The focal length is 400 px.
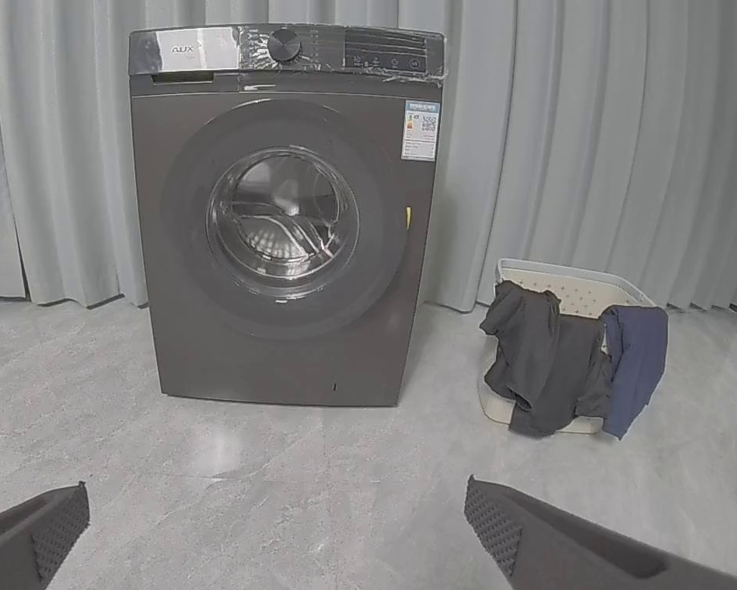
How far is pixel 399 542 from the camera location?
0.671 meters

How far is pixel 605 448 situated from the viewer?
94.9 cm

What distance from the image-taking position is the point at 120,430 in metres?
0.775

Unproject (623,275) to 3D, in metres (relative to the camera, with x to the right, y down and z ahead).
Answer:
(1.106, -0.079, 1.672)

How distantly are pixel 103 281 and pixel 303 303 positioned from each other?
936 millimetres

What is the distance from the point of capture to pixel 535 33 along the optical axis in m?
1.204

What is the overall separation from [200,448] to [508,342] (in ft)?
2.289

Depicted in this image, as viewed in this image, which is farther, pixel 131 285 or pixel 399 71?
pixel 131 285

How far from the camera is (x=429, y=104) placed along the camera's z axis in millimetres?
714

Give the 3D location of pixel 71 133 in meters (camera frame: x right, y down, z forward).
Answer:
(-0.923, -0.530, 1.010)

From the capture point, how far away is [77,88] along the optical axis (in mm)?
976

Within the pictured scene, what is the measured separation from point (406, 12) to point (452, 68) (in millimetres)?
231

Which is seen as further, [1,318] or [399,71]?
[1,318]

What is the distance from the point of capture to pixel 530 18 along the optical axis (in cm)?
119.0

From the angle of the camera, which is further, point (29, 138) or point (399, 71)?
point (29, 138)

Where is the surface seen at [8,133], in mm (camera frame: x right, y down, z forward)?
(-1142, -542, 922)

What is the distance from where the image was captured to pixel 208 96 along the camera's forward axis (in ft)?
2.095

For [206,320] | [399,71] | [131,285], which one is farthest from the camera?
[131,285]

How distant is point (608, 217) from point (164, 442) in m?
1.678

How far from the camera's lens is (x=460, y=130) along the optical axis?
1.334 m

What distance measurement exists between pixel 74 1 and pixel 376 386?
57.51 inches

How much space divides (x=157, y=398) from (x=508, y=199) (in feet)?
4.290

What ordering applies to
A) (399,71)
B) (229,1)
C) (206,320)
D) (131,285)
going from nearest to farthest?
1. (399,71)
2. (206,320)
3. (229,1)
4. (131,285)
